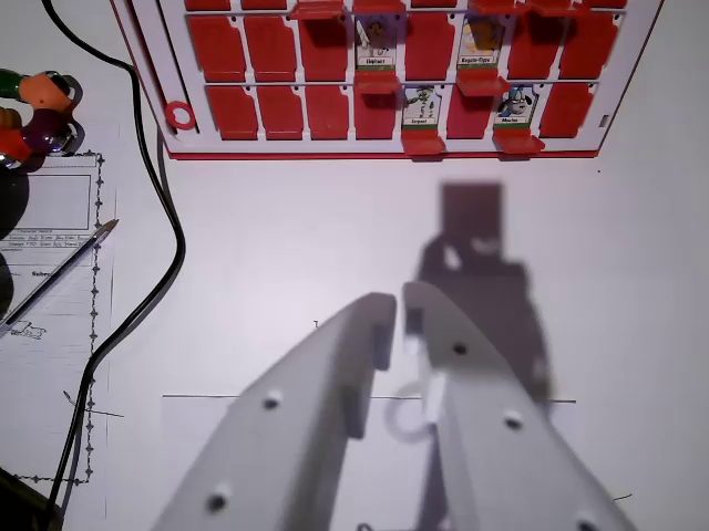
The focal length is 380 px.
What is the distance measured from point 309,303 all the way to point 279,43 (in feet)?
0.56

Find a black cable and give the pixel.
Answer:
(180, 239)

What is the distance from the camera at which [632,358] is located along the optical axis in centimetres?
27.1

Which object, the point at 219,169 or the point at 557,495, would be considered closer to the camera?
the point at 557,495

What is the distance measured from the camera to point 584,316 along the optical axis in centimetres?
27.4

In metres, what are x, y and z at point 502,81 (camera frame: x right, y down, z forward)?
(0.090, -0.104, 0.236)

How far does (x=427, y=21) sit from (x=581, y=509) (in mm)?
239

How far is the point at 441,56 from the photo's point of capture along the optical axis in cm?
23.3

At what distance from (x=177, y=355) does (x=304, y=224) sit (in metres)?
0.13

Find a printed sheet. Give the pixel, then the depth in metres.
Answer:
[50,332], 0.279 metres

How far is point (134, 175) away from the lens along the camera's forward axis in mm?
286

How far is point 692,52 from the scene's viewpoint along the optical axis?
28.4cm

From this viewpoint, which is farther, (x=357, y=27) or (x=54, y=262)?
(x=54, y=262)

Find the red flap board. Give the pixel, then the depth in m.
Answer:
(283, 83), 0.243 m

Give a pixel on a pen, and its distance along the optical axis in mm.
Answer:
[58, 272], 282 mm

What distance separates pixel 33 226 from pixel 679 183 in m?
0.48

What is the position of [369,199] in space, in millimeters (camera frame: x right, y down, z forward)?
(10, -38, 282)

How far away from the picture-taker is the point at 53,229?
28.5 centimetres

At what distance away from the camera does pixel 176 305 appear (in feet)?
0.92

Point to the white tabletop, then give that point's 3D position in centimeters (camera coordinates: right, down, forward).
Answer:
(332,232), at (-1.7, -1.4, 28.1)

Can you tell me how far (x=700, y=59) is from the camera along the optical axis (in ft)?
0.93
